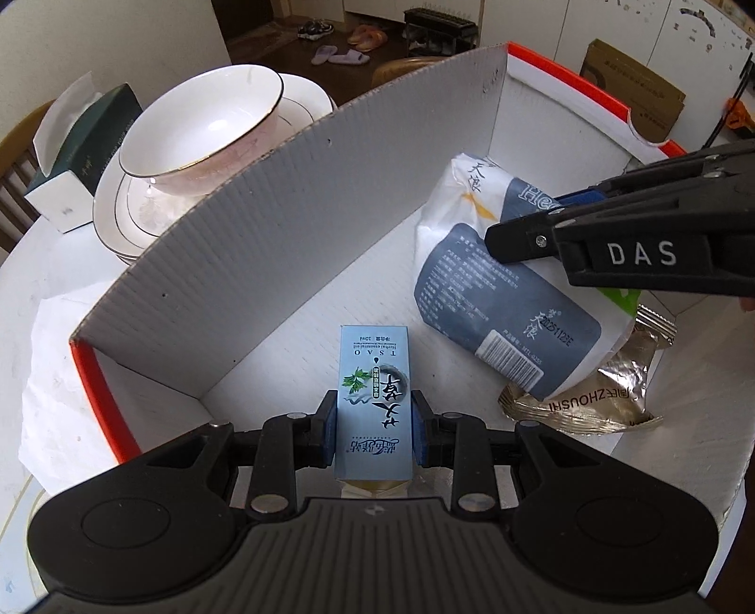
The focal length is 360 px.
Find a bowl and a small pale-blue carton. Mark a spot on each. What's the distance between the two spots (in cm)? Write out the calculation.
Bowl: at (213, 124), depth ≈ 20.4 cm
Small pale-blue carton: at (373, 433), depth ≈ 12.6 cm
Gap in the image plane ≈ 21.0 cm
Depth gap = 20.4 − 12.6 = 7.8 cm
Straight-line distance = √(gap in the image plane² + depth gap²) = √(21.0² + 7.8²) = 22.4 cm
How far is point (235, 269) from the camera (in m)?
0.149
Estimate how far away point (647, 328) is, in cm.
15.1
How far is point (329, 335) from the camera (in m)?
0.205
